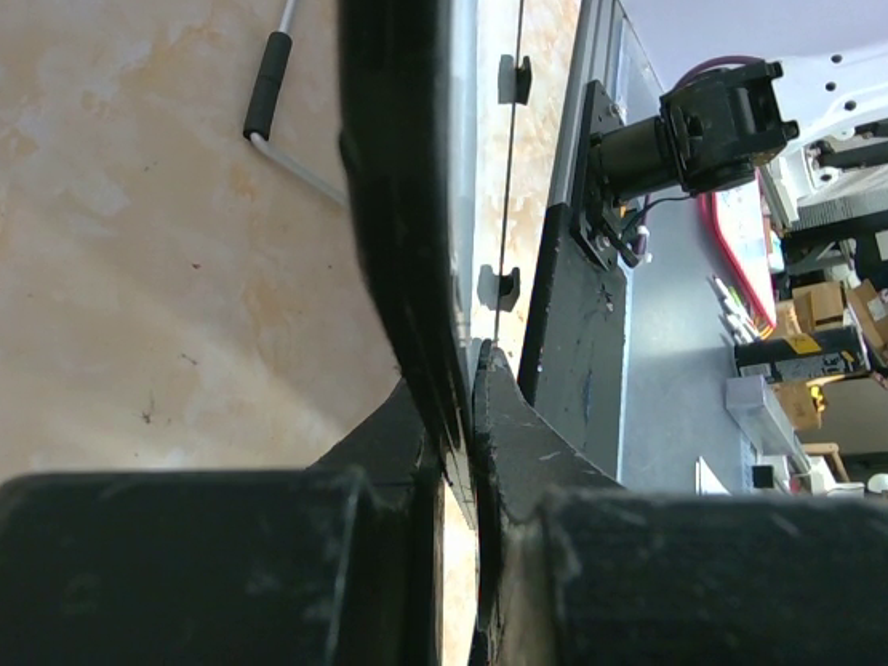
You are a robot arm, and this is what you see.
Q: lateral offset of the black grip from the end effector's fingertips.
left by 7.9 cm
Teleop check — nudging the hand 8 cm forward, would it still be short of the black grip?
yes
